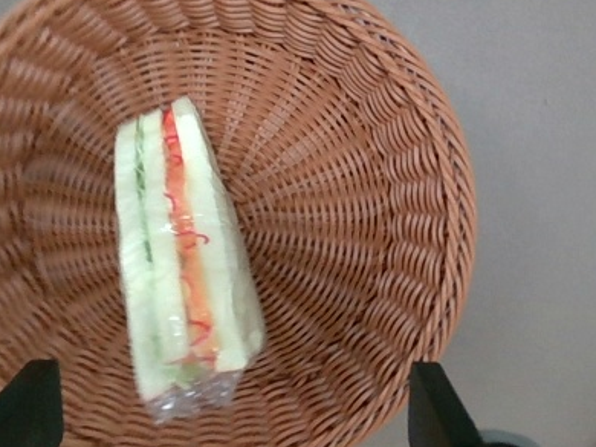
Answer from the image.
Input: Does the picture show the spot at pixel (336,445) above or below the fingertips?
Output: Below.
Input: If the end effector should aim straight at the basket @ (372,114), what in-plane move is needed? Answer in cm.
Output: right 6.3; up 6.1
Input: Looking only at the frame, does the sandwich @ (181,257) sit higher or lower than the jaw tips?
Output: Higher.
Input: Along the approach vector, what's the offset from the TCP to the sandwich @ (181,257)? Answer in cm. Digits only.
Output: 10.7
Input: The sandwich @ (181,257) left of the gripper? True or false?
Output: True.
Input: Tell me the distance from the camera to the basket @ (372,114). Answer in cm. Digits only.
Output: 33.3
